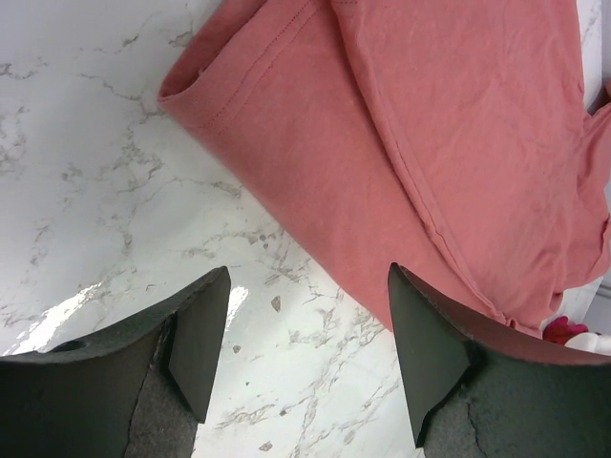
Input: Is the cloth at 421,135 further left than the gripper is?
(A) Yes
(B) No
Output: B
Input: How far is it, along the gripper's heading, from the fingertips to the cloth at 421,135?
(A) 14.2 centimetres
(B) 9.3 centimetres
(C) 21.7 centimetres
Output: A
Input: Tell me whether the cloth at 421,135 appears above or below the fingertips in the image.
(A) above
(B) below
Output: A
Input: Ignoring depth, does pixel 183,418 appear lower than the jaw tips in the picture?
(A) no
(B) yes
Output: B
